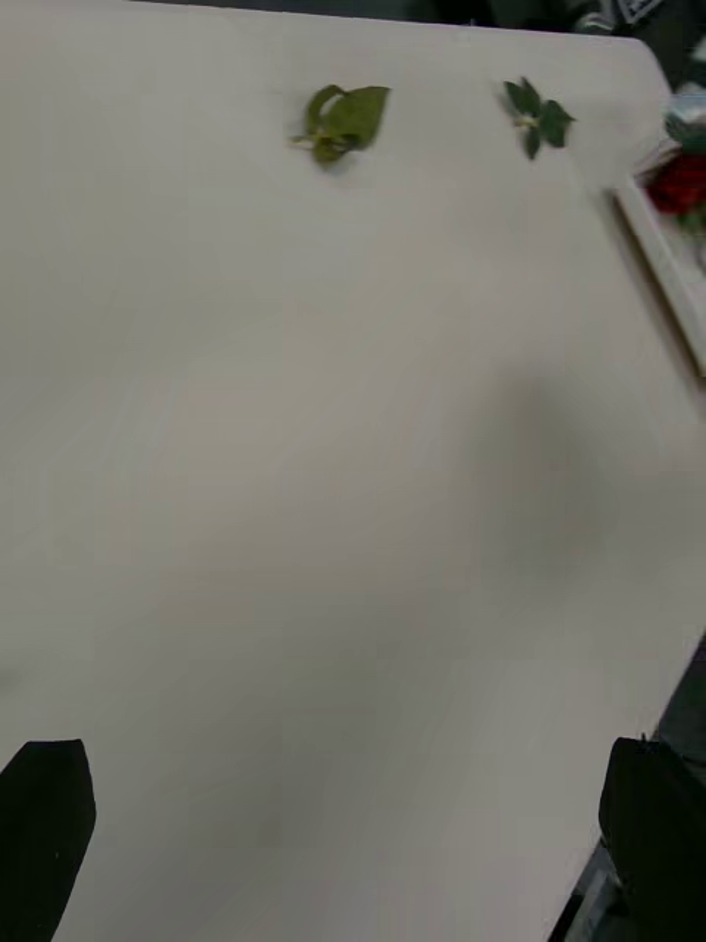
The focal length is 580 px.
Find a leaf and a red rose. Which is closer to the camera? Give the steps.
Leaf: at (361, 115), depth ≈ 48.1 cm
Red rose: at (683, 184), depth ≈ 76.8 cm
Compare the depths: 48.1 < 76.8
Closer to the camera: leaf
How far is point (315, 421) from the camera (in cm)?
39.8
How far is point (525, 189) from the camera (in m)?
0.633
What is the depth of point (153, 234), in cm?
36.2
